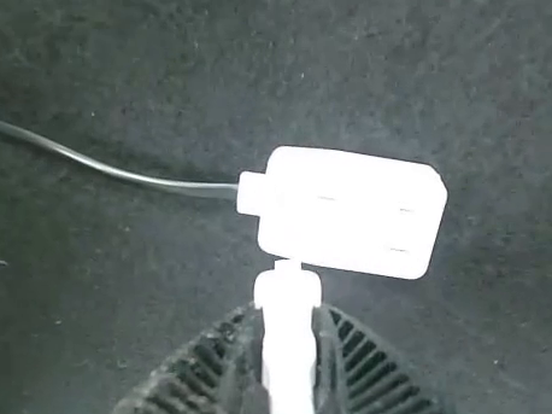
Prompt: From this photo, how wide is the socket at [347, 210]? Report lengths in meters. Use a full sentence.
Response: The span of the socket at [347, 210] from edge to edge is 0.033 meters.

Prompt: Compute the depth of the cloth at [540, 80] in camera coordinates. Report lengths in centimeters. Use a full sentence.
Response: Looking through the camera, the cloth at [540, 80] is about 15.0 centimeters away.

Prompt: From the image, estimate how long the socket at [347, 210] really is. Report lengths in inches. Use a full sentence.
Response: Along its longest axis, the socket at [347, 210] measures 2.3 inches.

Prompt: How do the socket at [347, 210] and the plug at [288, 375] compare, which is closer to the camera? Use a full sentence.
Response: Of the socket at [347, 210] and the plug at [288, 375], the camera is closer to the plug.

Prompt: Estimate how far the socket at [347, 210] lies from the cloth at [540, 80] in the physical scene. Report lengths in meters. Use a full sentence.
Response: The segment joining the cloth at [540, 80] and the socket at [347, 210] has a length of 0.063 meters.

